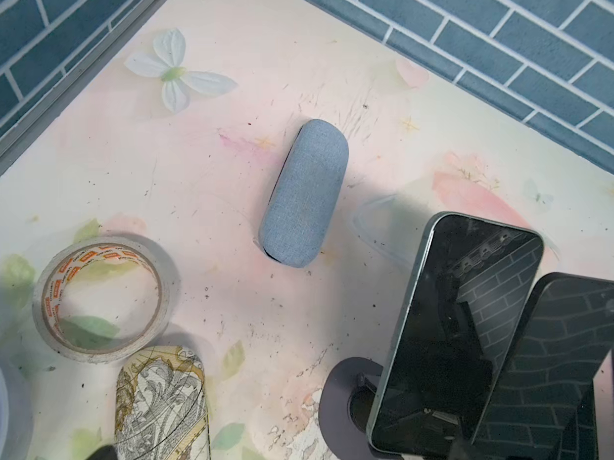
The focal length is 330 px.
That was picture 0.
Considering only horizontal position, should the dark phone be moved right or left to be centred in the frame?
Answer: Left.
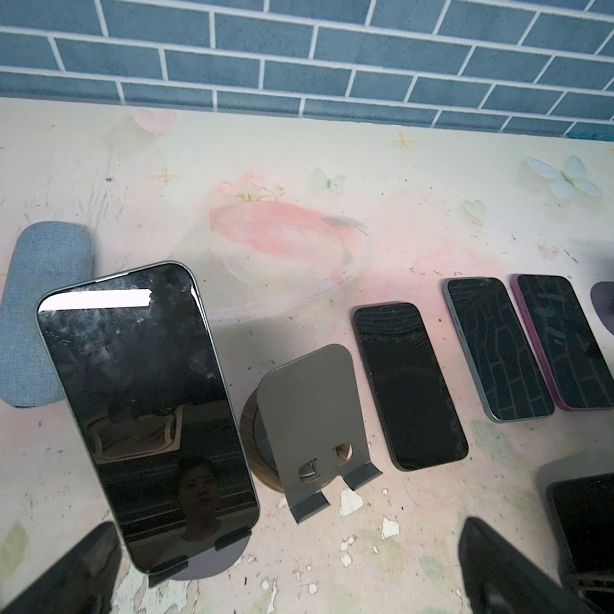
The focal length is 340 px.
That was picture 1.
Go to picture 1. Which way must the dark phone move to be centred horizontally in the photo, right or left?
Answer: Right.
